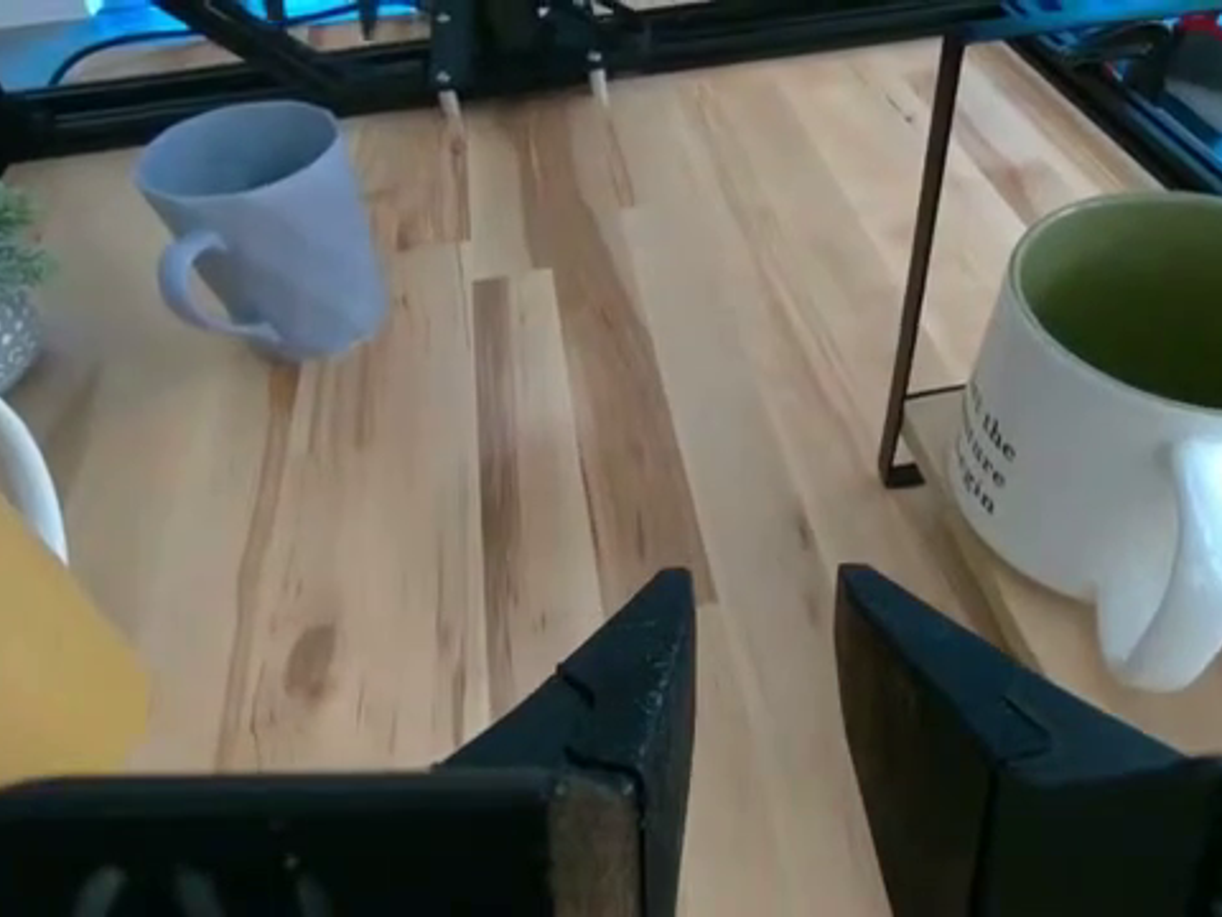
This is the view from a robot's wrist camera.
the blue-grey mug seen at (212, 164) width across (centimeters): 8.9
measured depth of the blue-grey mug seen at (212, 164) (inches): 15.4
